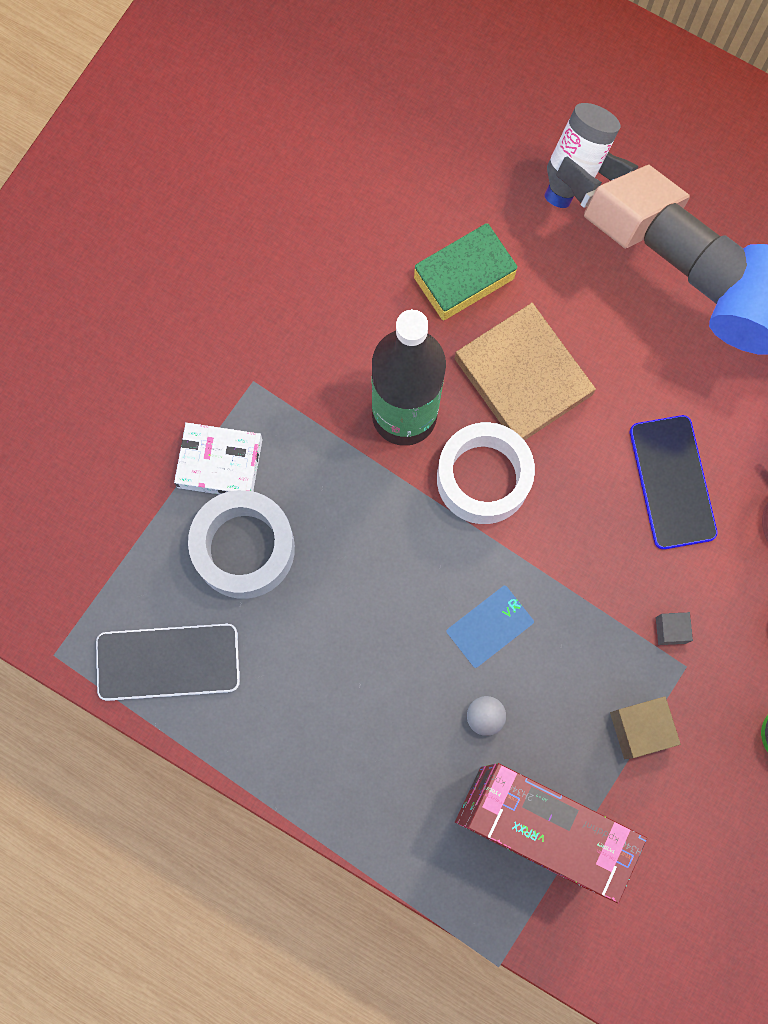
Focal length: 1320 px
what is distance of the sponge located at (465,271) to the camera
Answer:
1.53 meters
What's the spatial distance between the phone located at (167,662) and the card located at (490,626)?
Answer:
0.36 meters
I want to know how far the surface at (222,653) is from the camera.
Answer:
1.47 meters
At what distance from the camera does the box located at (524,372) appear?
Answer:
1.52 meters
am i right that the surface at (345,981) is further from camera than the phone located at (167,662)
(Y/N)
Answer:
Y
